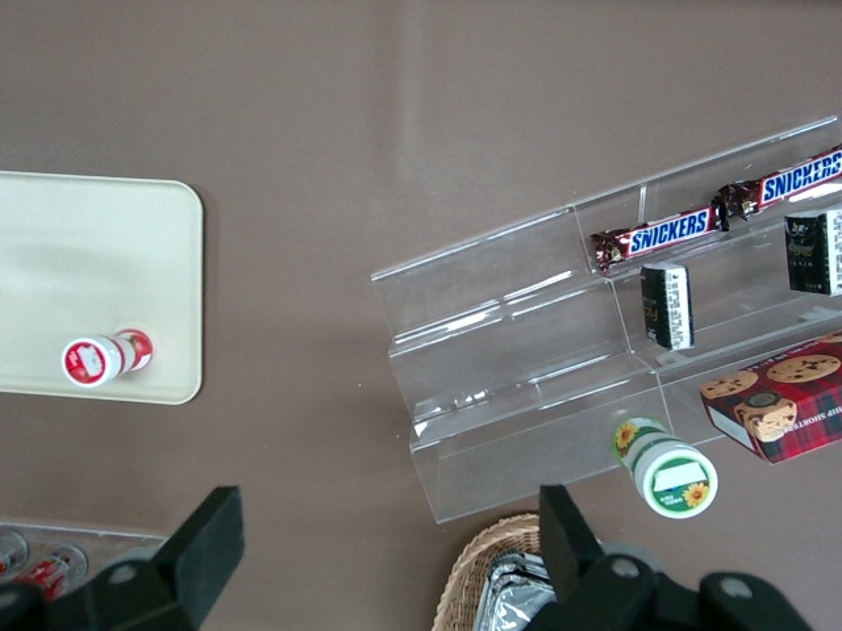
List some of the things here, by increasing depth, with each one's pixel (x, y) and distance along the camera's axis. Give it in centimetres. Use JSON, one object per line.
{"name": "white green round container", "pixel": [672, 476], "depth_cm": 34.8}
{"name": "black white small box", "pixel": [666, 297], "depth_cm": 45.2}
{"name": "chocolate bar", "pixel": [617, 246], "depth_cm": 50.6}
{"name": "white red small bottle", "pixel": [95, 360], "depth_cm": 51.8}
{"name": "silver foil packet", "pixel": [517, 586], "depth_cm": 55.4}
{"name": "clear plastic organizer", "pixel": [517, 359], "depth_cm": 58.5}
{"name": "wicker basket", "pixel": [459, 601], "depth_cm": 60.1}

